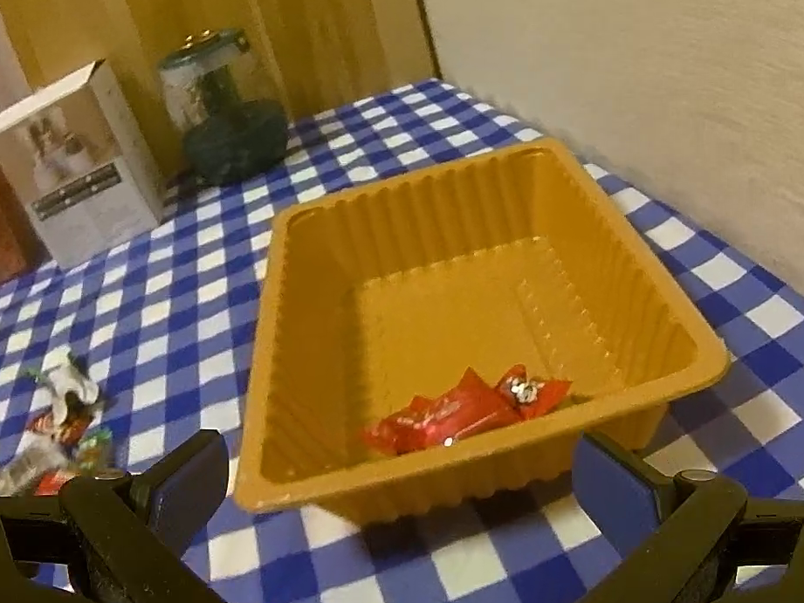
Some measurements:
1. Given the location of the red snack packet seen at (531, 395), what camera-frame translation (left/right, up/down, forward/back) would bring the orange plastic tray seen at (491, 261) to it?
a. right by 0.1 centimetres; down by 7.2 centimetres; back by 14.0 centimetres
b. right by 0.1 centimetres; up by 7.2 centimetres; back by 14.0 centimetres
a.
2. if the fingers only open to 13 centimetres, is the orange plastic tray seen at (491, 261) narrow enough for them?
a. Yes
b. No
b.
